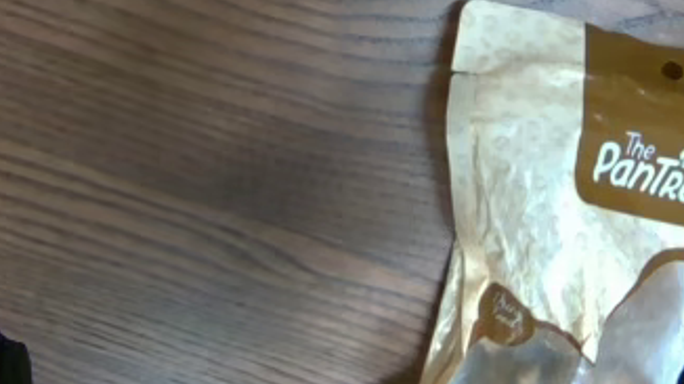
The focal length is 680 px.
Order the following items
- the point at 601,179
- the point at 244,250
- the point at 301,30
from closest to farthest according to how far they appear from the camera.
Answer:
1. the point at 601,179
2. the point at 301,30
3. the point at 244,250

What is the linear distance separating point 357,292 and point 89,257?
0.105m

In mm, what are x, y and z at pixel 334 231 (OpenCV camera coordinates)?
(-3, 15, 265)

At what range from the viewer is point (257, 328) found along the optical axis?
27.5 cm

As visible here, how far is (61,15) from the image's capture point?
24.6cm

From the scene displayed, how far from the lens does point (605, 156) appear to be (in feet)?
0.730

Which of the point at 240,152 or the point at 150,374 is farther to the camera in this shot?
the point at 150,374

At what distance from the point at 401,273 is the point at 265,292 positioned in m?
0.054

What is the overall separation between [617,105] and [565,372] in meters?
0.090

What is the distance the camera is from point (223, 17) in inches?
9.66

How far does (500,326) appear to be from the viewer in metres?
0.245

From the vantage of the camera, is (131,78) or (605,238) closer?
(605,238)

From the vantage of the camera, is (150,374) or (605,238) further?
(150,374)

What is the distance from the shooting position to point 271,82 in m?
0.251

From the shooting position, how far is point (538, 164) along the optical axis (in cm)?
22.0

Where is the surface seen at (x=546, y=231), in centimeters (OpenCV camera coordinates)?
(6.6, 1.3, 22.3)

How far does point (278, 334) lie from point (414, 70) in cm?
11.6

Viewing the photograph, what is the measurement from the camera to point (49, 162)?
0.259 metres

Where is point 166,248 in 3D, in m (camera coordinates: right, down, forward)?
(-0.068, 0.022, 0.267)

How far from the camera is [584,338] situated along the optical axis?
227mm

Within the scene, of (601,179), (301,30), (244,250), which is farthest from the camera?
(244,250)

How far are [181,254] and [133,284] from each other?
23 millimetres

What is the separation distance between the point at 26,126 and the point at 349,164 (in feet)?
0.403
